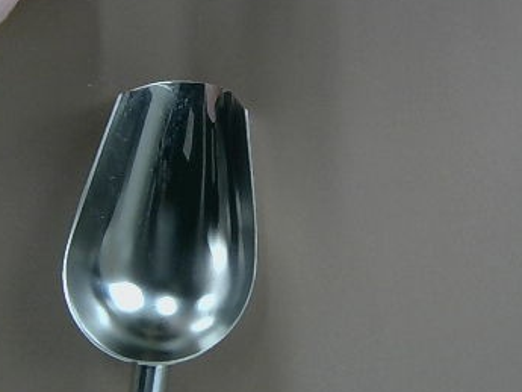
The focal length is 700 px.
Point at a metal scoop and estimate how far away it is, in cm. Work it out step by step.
Location: (158, 265)
Opposite edges: (68, 308), (244, 308)
Size in the image = 244 - 68 = 176 px
Actual size ~ 8.7 cm
Distance from the camera = focal length * actual size / size in the image = 700 * 8.7 / 176 = 34.6 cm
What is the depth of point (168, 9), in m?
0.384
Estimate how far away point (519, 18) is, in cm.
37.8
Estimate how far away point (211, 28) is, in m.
0.384
